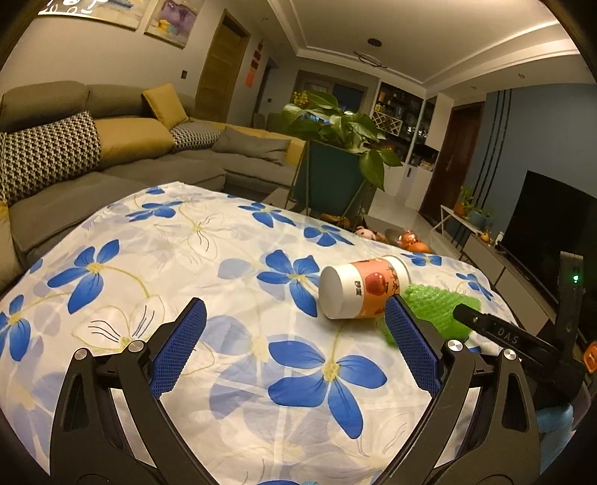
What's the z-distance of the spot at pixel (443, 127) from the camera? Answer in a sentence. The camera depth at the spot at pixel (443, 127) is 3172 millimeters.
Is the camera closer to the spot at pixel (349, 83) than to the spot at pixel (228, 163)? no
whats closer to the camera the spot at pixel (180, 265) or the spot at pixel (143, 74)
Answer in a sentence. Comparing how far the spot at pixel (180, 265) and the spot at pixel (143, 74) are from the camera, the nearer is the spot at pixel (180, 265).
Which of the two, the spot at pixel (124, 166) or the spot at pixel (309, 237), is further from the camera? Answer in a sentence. Ranking the spot at pixel (124, 166) and the spot at pixel (309, 237) by depth, the farther comes out as the spot at pixel (124, 166).
